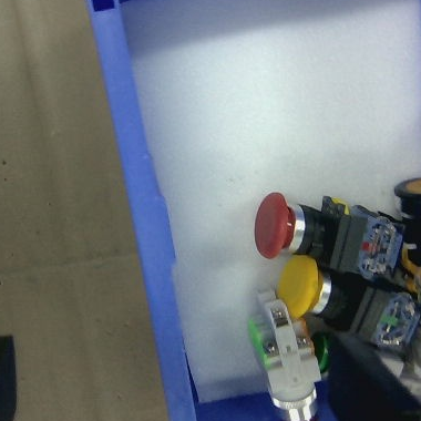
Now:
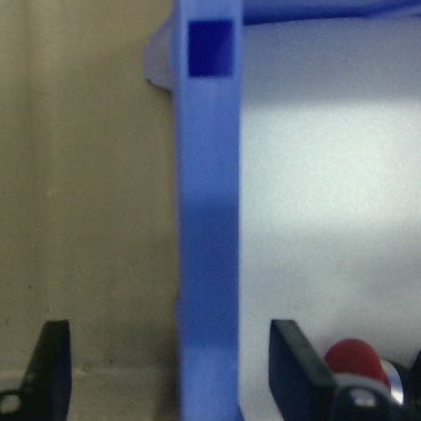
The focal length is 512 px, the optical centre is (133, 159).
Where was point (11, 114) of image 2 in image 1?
[17, 83]
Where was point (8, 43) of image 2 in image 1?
[7, 34]
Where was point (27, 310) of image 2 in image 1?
[51, 221]
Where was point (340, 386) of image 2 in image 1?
on the gripper
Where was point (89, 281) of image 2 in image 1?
[91, 194]
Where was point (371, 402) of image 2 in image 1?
on the gripper
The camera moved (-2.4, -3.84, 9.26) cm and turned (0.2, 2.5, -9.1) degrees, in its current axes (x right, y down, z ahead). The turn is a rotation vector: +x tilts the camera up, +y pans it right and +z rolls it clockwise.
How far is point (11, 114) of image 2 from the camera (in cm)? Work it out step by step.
Same point in image 1: (17, 83)
Lens distortion: small
Without the rotation = (17, 83) rotated by (-0.2, -2.5, 9.1) degrees = (7, 65)
Parallax in y = 65 - 114 = -49 px
Pixels from centre = 65 - 159 = -94 px
Depth = (focal length · move down - pixels from centre · move ahead) / parallax = (512 · (-3.84) - (-94) · 9.26) / (-49) = (-1966.08 - (-870.44)) / (-49) = -1095.64 / (-49) = 22.4 cm
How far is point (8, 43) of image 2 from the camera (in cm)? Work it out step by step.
Same point in image 1: (7, 34)
Lens distortion: small
Without the rotation = (7, 34) rotated by (-0.2, -2.5, 9.1) degrees = (5, 14)
Parallax in y = 14 - 43 = -29 px
Pixels from centre = 14 - 159 = -145 px
Depth = (focal length · move down - pixels from centre · move ahead) / parallax = (512 · (-3.84) - (-145) · 9.26) / (-29) = (-1966.08 - (-1342.7)) / (-29) = -623.38 / (-29) = 21.5 cm
